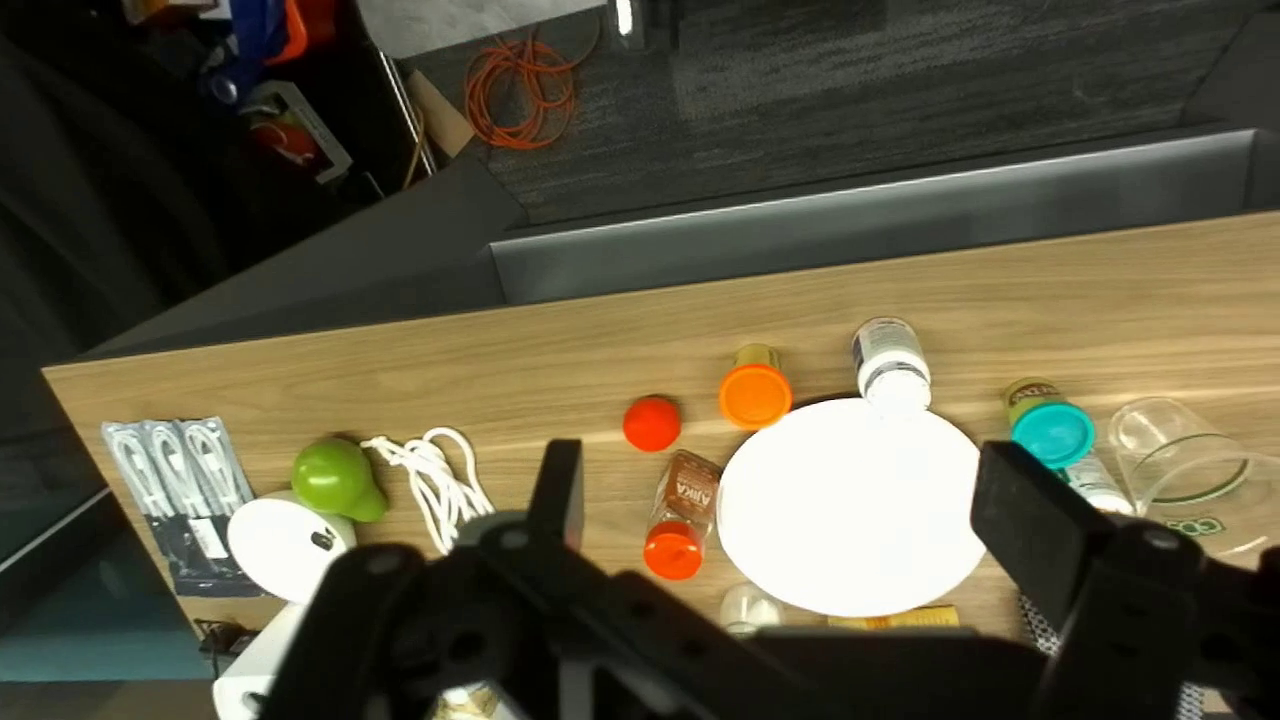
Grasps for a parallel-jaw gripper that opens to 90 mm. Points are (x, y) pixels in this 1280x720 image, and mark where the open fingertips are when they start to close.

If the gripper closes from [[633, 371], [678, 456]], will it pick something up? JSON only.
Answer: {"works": false, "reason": "blocked"}

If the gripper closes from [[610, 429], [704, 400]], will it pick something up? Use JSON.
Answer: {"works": true}

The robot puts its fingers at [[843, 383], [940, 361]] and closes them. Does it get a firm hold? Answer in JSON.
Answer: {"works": true}

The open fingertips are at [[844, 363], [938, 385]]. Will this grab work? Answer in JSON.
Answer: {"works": true}

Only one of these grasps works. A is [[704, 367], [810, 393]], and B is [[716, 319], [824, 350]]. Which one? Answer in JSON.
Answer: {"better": "A", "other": "slips"}

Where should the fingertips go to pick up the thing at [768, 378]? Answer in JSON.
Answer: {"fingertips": [[710, 375], [805, 385]]}

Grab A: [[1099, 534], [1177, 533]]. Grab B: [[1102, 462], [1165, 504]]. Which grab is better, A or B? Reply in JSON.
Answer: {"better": "B", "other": "misses"}

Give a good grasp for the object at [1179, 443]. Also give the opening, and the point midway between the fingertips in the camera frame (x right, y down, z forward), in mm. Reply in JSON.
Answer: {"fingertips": [[1092, 433], [1239, 433]], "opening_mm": 90, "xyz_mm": [362, 48, 510]}

